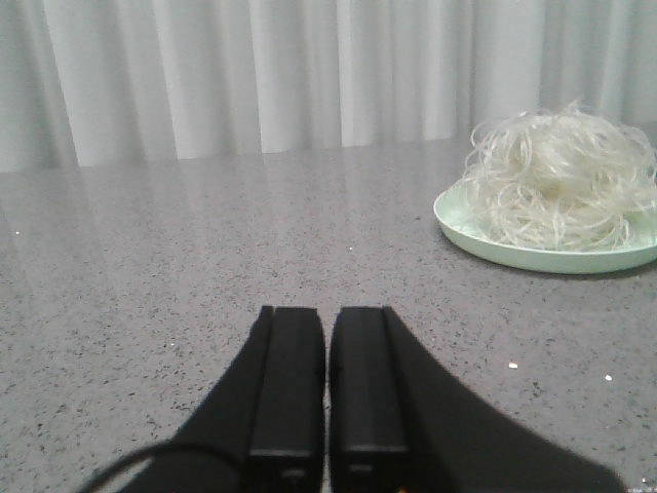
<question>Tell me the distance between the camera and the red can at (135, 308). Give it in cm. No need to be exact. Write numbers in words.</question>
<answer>Red can not visible</answer>
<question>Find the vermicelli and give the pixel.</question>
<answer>(559, 176)</answer>
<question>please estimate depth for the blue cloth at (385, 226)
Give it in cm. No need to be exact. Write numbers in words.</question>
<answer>No blue cloth in view</answer>
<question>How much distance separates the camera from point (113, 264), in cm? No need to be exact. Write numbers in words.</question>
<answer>Forty-two centimetres</answer>
